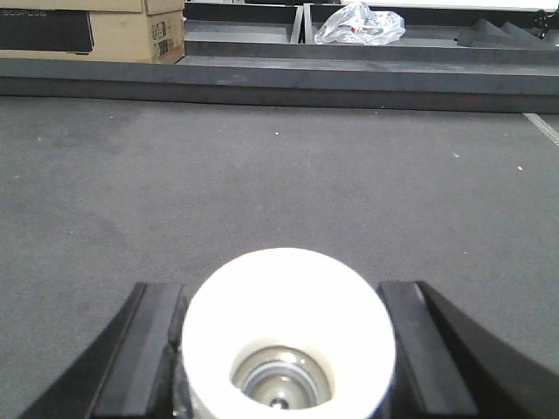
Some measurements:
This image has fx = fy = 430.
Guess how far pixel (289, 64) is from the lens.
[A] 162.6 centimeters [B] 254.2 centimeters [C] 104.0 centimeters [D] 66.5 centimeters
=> C
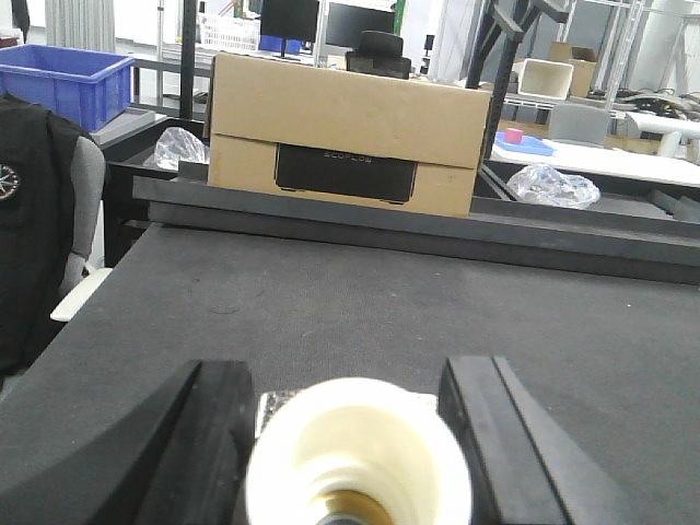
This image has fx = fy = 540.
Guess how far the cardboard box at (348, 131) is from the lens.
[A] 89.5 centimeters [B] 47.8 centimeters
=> A
